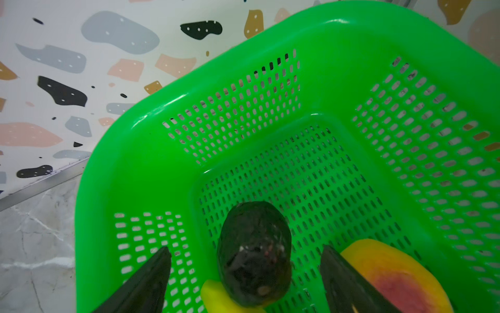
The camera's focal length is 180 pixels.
The sideways and vertical offset from the gripper's axis to the peach at (400, 276) is 9.3 cm right and 2.0 cm down.
